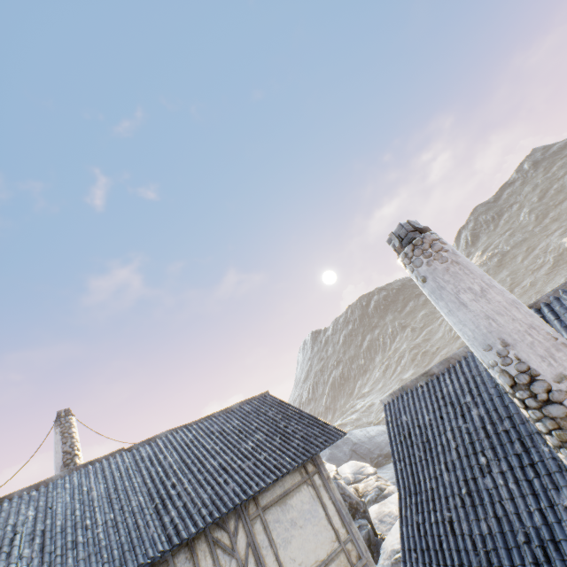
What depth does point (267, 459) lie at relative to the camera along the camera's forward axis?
845 centimetres

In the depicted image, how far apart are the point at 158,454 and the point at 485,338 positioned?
9.81 metres

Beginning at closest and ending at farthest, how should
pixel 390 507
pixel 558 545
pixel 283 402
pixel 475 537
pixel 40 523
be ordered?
pixel 558 545 → pixel 475 537 → pixel 40 523 → pixel 283 402 → pixel 390 507

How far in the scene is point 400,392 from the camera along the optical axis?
831 cm

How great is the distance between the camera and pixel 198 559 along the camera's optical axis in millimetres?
6453

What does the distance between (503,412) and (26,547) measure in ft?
34.3

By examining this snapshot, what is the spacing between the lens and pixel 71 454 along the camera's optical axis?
11258 mm

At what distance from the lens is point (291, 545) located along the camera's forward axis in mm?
7348

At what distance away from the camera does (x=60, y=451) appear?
36.8ft

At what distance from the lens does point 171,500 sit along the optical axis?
723 cm

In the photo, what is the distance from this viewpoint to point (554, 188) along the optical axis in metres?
71.8

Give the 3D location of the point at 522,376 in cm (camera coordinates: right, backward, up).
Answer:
(292, -347, -114)

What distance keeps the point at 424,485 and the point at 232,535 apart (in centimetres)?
477

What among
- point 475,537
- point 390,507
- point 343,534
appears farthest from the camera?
point 390,507

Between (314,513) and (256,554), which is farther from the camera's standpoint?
(314,513)

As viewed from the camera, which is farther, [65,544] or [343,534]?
[343,534]

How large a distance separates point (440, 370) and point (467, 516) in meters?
2.98

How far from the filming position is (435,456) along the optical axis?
21.2 feet

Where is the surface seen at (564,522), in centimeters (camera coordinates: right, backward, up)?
(412, -415, -350)

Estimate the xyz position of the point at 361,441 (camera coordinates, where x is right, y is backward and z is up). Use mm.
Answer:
(9109, -33312, -18582)

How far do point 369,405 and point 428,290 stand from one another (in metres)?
61.8

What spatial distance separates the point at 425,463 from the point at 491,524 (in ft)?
5.53

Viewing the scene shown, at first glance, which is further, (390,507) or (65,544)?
(390,507)
